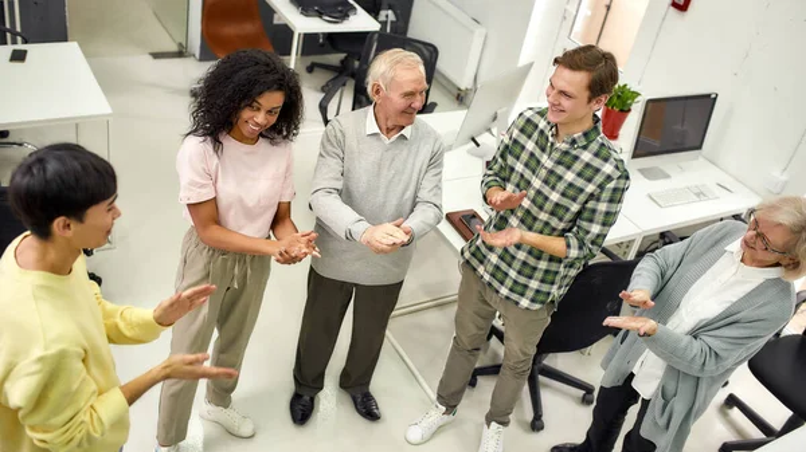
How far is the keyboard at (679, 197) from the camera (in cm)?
401.2
